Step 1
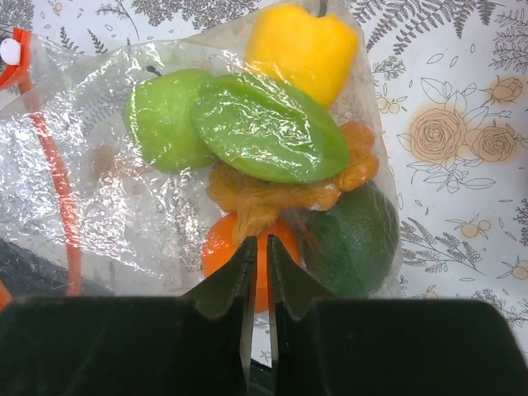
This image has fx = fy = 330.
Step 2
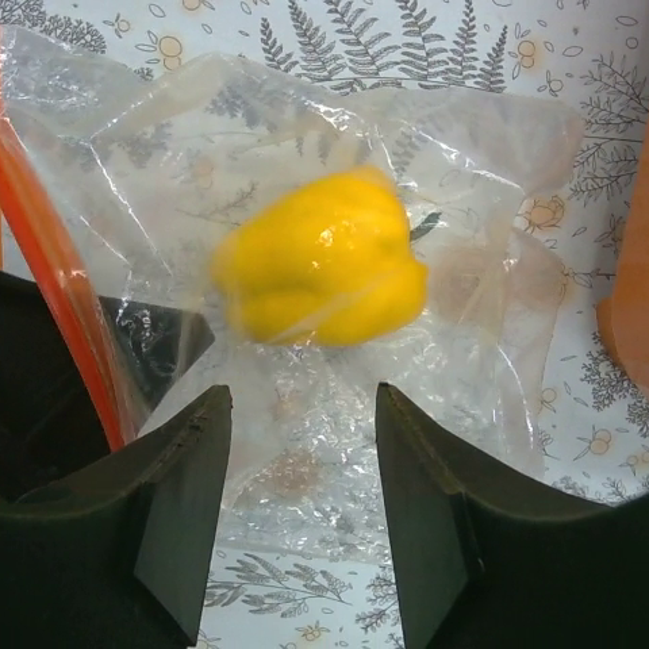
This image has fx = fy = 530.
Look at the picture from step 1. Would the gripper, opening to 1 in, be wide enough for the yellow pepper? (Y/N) N.
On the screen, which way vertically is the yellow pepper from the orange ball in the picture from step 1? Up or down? Up.
